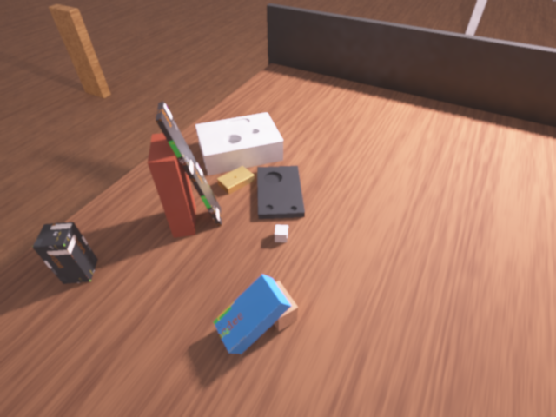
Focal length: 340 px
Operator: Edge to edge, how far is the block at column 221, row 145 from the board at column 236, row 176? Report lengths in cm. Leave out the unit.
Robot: 1.0
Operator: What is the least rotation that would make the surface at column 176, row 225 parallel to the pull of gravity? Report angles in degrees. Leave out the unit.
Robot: 0
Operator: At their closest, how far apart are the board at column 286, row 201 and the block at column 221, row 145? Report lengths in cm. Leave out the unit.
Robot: 1.9
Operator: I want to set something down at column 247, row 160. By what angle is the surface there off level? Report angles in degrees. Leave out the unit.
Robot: 90
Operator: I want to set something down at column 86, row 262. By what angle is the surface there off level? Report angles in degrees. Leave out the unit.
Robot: 90
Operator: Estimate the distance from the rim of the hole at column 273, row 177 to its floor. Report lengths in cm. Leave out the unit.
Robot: 0.6
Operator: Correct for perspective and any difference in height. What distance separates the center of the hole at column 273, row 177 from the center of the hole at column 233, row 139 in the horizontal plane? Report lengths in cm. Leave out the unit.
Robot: 11.2
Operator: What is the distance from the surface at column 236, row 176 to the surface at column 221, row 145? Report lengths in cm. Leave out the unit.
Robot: 7.3
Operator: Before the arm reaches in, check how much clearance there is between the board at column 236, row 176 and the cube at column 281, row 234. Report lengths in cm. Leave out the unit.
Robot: 13.1
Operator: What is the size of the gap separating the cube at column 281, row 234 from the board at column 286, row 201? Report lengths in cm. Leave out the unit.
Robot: 3.3
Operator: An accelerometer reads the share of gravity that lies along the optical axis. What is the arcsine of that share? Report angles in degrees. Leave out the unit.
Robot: 46
